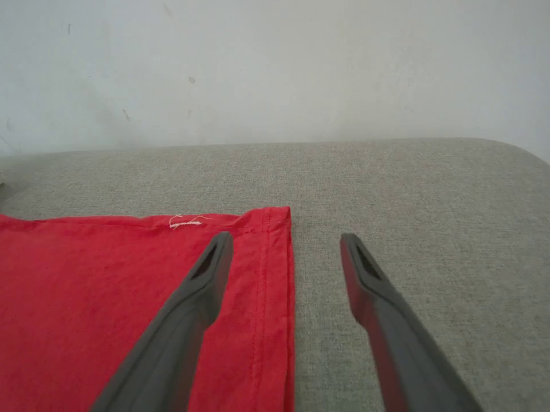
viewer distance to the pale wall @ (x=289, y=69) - 398 millimetres
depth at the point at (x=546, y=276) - 172 millimetres
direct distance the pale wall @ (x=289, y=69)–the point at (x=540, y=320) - 382 millimetres
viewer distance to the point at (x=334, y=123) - 449 millimetres
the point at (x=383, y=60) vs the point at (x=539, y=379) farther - the point at (x=383, y=60)
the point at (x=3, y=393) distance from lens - 135 millimetres
